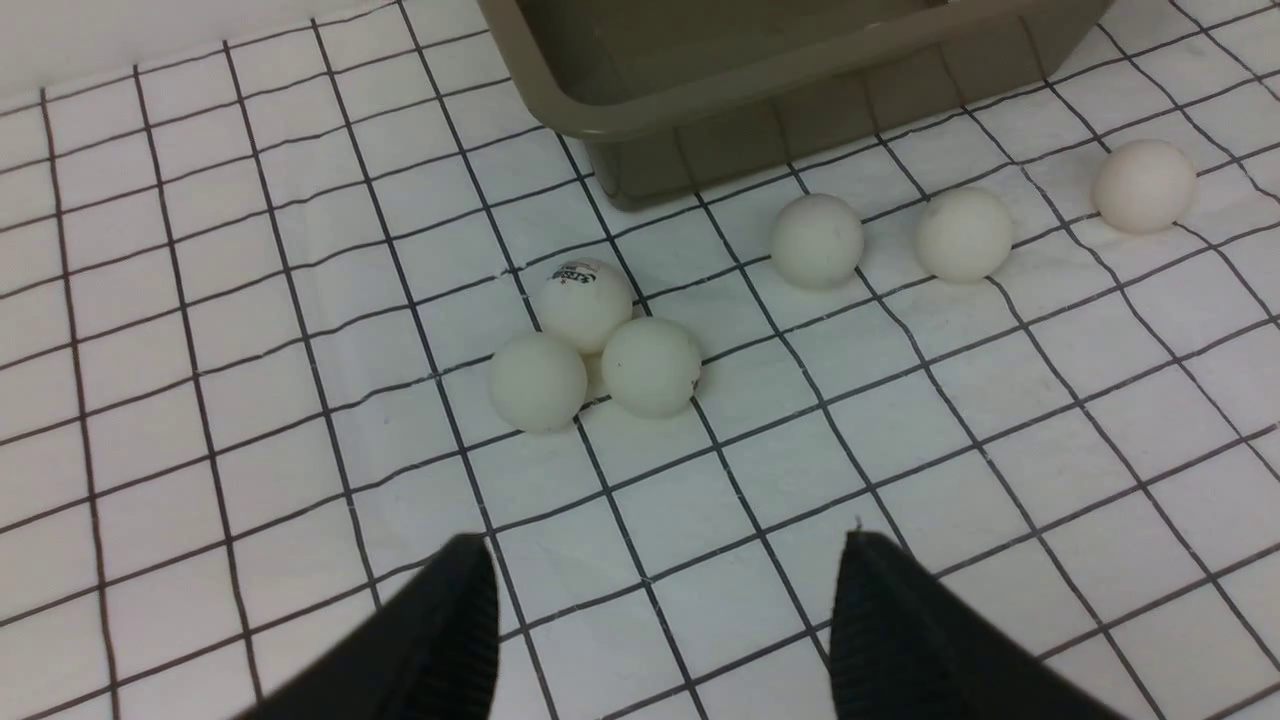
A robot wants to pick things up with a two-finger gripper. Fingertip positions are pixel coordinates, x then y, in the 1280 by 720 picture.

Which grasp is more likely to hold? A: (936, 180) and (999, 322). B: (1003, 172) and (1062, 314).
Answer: A

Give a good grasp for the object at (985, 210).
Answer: [[891, 225], [1025, 274]]

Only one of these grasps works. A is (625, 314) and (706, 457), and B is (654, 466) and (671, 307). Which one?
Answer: B

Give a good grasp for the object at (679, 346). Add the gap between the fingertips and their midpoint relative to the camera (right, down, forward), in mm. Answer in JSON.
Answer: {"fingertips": [[529, 294], [564, 455]], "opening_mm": 79, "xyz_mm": [-40, -1, 372]}

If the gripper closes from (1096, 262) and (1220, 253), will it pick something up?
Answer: No

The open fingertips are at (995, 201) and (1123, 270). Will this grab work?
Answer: No

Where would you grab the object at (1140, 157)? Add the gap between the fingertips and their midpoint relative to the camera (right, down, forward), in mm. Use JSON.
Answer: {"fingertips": [[1069, 170], [1199, 233]], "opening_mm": 62, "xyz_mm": [221, -78, 411]}

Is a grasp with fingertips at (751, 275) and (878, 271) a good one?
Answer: Yes

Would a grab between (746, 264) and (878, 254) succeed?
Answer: Yes

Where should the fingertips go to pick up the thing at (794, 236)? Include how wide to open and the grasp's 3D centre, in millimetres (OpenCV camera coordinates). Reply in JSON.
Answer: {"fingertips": [[749, 263], [875, 252]], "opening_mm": 56, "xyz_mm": [74, -51, 399]}

